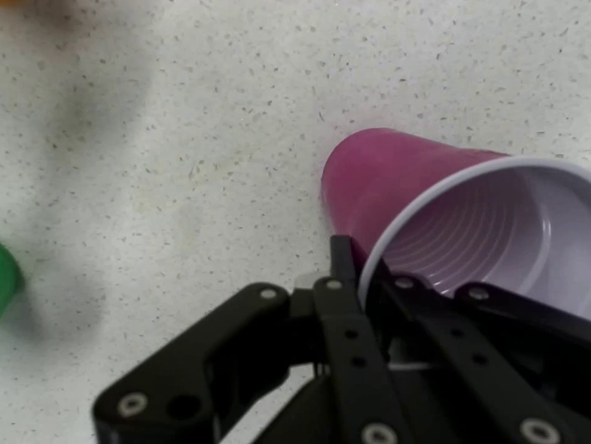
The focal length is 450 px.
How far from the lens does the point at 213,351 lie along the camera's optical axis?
0.324 feet

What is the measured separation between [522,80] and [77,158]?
0.765 ft

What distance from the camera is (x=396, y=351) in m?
0.129

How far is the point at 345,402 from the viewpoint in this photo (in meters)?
0.077

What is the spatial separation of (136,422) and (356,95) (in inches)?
7.57

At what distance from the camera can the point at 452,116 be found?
0.242 metres

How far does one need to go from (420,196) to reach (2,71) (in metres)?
0.205

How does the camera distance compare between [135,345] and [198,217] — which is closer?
[198,217]

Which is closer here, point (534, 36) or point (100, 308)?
point (534, 36)

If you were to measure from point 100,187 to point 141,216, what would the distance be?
0.087 ft

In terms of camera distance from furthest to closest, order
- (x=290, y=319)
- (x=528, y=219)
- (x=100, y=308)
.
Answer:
(x=100, y=308), (x=528, y=219), (x=290, y=319)

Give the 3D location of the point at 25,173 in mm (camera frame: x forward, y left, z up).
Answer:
(232, 144, 26)

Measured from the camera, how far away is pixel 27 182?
23.4 cm

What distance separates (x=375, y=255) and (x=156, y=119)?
14.5 cm

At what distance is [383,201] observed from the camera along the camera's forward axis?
6.04 inches

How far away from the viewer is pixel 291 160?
243 millimetres

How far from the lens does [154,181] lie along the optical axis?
24.0 centimetres

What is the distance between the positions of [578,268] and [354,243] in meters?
0.086

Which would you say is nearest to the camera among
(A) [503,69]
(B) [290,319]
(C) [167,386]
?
(C) [167,386]

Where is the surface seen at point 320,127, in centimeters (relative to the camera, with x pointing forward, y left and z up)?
(23.7, -1.3, 4.9)

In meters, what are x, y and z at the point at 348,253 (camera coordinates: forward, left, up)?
(0.155, -0.018, -0.011)

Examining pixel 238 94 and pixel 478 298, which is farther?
pixel 238 94

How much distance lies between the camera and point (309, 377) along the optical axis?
0.294m
